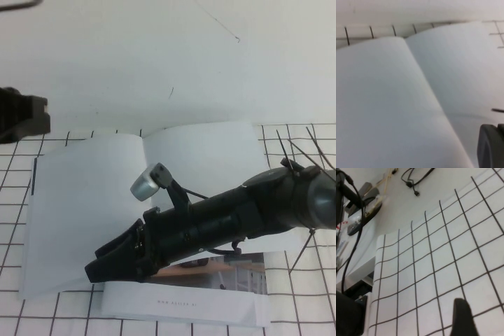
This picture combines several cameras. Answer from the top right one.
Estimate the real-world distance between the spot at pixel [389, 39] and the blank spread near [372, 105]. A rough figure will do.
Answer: 152 millimetres
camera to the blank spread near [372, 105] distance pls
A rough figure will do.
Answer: 390 millimetres
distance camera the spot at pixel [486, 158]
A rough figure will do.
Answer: 97 millimetres
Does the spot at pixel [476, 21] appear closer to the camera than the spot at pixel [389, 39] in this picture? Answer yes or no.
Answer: no
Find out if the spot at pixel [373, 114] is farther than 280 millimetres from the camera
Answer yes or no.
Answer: yes
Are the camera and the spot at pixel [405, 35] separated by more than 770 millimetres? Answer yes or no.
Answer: no
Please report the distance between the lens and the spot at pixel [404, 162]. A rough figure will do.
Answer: 364 millimetres
